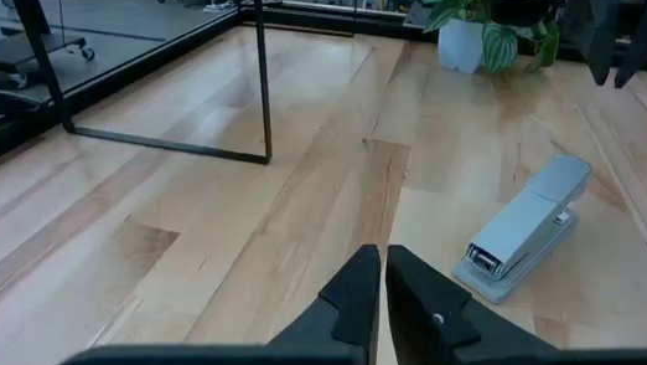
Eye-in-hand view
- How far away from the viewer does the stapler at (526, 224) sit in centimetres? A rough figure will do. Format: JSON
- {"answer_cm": 24}
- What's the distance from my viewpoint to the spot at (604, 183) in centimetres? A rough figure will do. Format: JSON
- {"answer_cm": 34}
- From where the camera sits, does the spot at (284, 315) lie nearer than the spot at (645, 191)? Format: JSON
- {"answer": true}
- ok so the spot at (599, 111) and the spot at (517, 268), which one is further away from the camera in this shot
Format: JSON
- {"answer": "spot at (599, 111)"}
